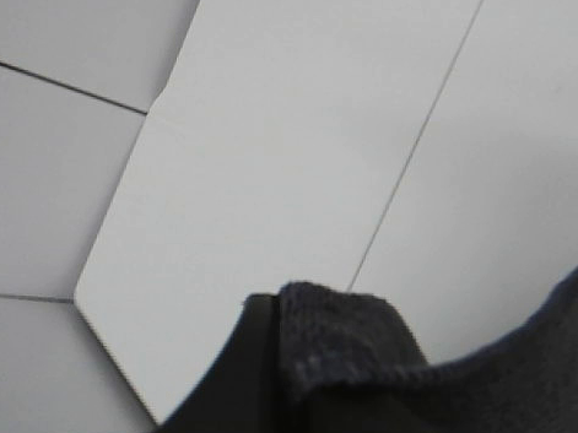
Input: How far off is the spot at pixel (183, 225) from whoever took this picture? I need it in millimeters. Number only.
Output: 984
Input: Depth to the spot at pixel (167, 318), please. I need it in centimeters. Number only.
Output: 96.8
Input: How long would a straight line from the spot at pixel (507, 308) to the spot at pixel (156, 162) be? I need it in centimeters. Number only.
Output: 68.3
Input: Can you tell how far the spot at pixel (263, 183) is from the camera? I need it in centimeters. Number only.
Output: 86.6
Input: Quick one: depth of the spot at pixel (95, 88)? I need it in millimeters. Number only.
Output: 1024
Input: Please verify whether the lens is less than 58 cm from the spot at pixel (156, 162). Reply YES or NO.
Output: NO
